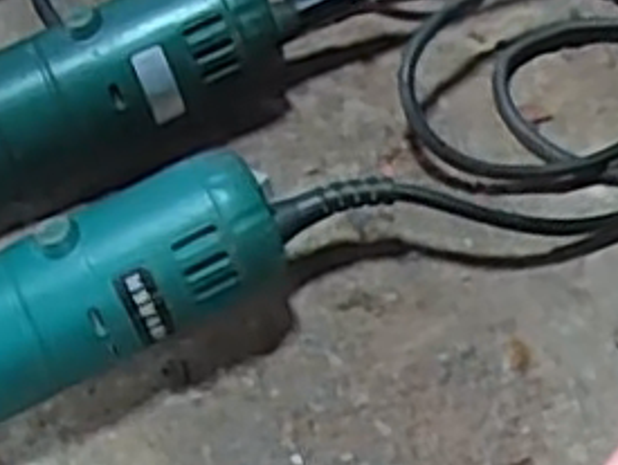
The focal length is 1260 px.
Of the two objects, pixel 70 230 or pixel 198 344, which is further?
pixel 198 344

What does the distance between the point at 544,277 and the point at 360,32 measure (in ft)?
0.448

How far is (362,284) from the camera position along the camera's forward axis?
47.1 cm

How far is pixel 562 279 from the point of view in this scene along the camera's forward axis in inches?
18.80

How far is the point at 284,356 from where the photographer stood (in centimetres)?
45.4

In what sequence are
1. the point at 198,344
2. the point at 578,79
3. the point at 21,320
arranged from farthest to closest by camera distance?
the point at 578,79 > the point at 198,344 > the point at 21,320

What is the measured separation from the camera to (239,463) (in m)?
0.435

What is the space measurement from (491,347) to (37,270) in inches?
6.44

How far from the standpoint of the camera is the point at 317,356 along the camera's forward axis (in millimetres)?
455

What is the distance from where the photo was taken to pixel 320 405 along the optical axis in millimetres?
444

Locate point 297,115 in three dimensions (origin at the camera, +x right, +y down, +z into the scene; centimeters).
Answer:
(-0.5, -4.8, 51.1)

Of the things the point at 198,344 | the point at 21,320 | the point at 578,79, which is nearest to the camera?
the point at 21,320

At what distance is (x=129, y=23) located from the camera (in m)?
0.469

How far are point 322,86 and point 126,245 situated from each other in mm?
140

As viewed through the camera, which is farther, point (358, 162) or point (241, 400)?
point (358, 162)

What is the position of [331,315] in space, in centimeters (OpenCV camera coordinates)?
(0.8, 3.0, 46.5)

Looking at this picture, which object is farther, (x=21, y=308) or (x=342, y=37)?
(x=342, y=37)

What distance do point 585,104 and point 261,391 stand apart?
18.6 cm

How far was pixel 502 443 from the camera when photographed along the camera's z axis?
43.9cm

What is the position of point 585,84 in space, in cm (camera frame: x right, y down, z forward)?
(11.5, -6.2, 52.5)

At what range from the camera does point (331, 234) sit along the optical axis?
48.0 centimetres

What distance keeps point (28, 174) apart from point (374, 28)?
0.540ft
